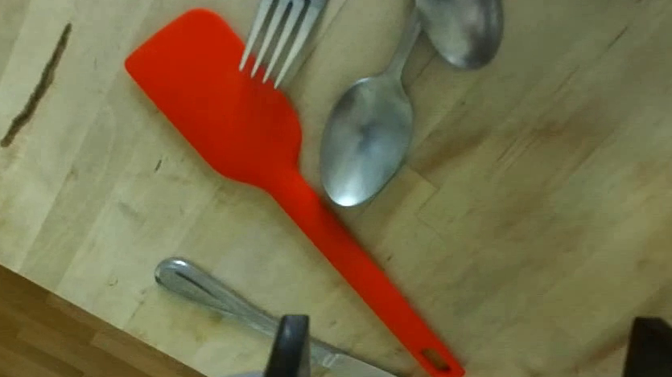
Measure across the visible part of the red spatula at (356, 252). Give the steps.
Actual size ≈ 25.9 cm
Endpoints: (161, 30), (463, 374)
Size in pixels = √((463 − 161)² + (374 − 30)²) = 458 px
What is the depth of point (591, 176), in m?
0.30
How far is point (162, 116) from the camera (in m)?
0.30
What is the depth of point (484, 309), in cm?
35.5
